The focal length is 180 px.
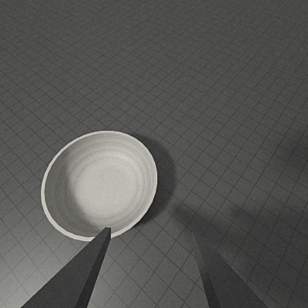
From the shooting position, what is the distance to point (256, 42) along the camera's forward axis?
324mm

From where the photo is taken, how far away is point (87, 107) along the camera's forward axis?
0.838 ft

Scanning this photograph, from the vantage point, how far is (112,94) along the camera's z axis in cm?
26.7

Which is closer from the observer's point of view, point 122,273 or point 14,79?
point 122,273

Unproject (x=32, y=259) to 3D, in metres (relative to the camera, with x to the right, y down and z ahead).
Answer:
(-0.114, 0.099, 0.168)

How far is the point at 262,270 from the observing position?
164 mm

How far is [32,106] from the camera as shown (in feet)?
0.842

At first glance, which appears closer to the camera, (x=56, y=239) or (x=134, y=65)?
(x=56, y=239)

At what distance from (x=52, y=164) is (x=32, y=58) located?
0.787 ft

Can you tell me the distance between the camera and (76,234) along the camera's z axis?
0.501 feet

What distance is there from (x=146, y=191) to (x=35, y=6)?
0.489 m

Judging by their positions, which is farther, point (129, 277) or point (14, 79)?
point (14, 79)

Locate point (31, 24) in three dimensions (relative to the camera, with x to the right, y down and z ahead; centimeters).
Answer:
(-24.4, -25.8, 35.8)

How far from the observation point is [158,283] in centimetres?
15.9

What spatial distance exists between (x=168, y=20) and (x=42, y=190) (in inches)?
15.08

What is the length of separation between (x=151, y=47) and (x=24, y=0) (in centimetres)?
34.0

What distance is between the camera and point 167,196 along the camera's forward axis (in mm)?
196
